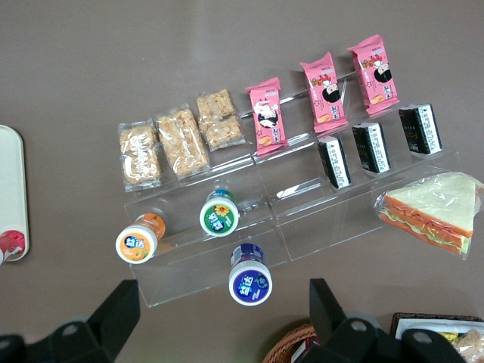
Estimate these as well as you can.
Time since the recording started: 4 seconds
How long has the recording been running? The recording has been running for 4 seconds.
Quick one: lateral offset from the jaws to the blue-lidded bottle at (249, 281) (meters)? Right by 0.014 meters
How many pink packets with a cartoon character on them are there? Three pink packets
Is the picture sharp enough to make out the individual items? Yes, fairly sharp
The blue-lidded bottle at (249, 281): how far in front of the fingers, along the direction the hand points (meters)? 0.198 meters
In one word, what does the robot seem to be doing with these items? Sorting
